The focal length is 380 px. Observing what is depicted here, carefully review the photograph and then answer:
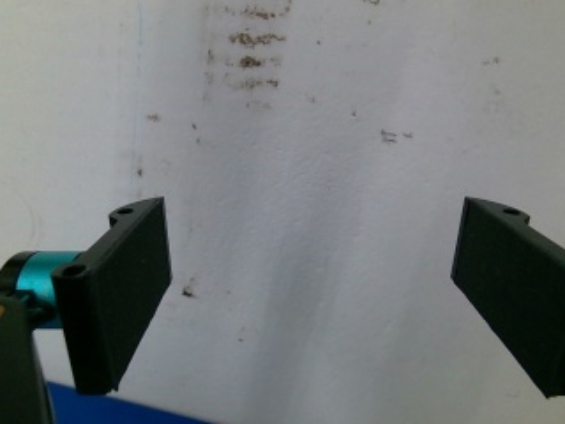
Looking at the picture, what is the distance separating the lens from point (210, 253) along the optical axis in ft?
0.725

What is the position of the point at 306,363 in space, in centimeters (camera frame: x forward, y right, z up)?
(23.0, 1.4, -9.1)

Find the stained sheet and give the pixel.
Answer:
[302,133]

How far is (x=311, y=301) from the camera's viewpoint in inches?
8.70

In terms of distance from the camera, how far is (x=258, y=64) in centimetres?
19.6

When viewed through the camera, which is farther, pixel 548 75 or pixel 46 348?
pixel 46 348

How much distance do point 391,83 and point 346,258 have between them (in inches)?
3.71

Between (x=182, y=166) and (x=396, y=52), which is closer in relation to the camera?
(x=396, y=52)

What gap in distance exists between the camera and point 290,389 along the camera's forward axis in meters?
0.236

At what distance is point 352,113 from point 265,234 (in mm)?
79

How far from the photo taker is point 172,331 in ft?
0.773

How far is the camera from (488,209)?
97mm

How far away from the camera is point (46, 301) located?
75 mm

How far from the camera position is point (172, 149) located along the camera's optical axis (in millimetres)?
210

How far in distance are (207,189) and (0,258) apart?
0.475ft

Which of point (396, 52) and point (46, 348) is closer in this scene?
point (396, 52)

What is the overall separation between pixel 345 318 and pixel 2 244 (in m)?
0.216

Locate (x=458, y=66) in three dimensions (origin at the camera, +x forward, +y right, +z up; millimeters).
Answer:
(186, 85, 71)
